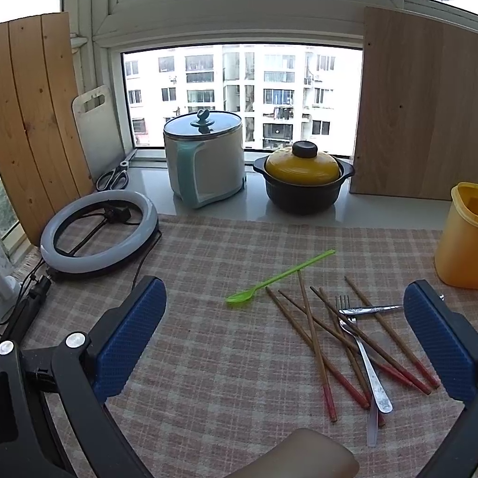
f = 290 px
Q: Range to the checked cloth at pixel <206, 370>? Tell me briefly.
A: Maybe 286 millimetres.
Q: Find the true width of the white cooker at pixel <206, 158>. Tell me briefly.
A: I'd put it at 160 millimetres.
Q: How do the fork at pixel <362, 354> and the green spoon at pixel <275, 277> compare, which is closer to the camera? Tell me briefly.
A: The fork, I think.
